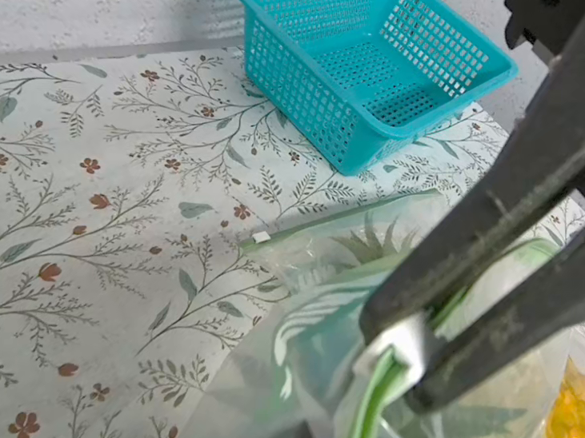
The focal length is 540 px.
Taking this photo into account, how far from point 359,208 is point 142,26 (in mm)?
332

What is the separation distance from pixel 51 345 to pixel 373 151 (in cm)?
32.9

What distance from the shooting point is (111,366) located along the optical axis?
0.411 m

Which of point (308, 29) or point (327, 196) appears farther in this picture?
point (308, 29)

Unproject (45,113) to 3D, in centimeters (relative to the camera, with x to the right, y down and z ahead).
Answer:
(-23.0, -9.7, 52.4)

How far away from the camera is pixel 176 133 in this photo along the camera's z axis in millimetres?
560

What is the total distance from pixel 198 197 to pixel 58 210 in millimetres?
117

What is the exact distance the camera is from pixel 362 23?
805 mm

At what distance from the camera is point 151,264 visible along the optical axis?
1.531ft

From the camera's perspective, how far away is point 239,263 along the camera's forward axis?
19.43 inches

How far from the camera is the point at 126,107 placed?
1.837 ft

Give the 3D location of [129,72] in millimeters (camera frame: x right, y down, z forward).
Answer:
(-176, -153, 592)

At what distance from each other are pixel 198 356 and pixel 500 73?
1.855 ft

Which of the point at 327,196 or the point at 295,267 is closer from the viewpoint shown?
the point at 295,267

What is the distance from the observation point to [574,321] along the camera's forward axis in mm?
92

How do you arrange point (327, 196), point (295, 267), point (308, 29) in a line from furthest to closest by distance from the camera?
point (308, 29) → point (327, 196) → point (295, 267)

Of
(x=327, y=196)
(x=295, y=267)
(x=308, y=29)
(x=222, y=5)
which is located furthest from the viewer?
(x=308, y=29)

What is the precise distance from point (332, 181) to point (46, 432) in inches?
13.10

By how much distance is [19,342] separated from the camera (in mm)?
402

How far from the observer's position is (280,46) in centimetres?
58.8

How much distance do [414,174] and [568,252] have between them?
0.567 metres

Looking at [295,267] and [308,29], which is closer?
[295,267]

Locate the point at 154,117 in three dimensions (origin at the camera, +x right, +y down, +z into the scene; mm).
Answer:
(-141, -101, 564)
